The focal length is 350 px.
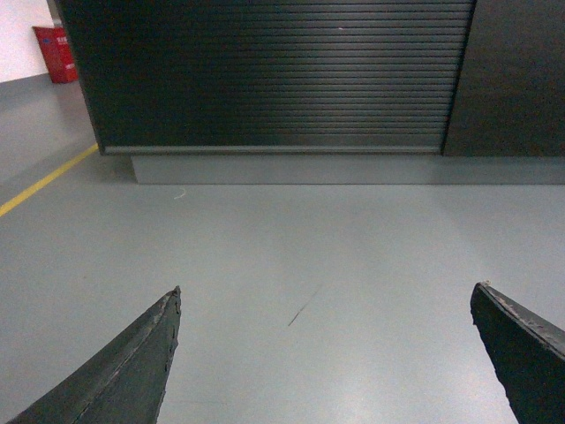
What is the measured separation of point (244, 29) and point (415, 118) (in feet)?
2.190

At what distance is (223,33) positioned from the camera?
3.811 feet

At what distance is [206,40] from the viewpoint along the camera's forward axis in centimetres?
117.7

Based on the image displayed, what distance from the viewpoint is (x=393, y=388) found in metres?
0.716

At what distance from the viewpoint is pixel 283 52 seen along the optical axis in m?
1.189

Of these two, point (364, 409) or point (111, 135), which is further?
point (111, 135)

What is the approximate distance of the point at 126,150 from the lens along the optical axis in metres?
1.404

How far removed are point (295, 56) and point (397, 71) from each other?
0.355 m

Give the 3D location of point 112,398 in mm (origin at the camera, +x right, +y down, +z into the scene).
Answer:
(-34, 35, 68)

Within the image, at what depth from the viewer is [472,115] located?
48.97 inches

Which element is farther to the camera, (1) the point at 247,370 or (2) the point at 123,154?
(2) the point at 123,154

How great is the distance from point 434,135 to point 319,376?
96.9 cm

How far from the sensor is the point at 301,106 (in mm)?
1289

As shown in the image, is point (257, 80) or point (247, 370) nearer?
point (247, 370)

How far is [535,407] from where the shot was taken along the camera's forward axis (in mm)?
75

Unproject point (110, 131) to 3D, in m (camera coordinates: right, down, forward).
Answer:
(-0.685, -0.339, 1.361)

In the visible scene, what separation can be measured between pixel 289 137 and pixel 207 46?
0.418 meters

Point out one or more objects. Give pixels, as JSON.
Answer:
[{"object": "smooth dark side panel", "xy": [516, 74]}]
